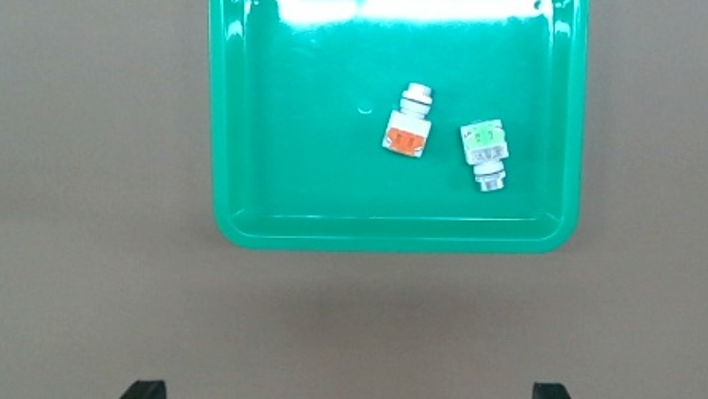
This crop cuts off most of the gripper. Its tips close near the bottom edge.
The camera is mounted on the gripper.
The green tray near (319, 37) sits 17 in from the gripper's fingertips.
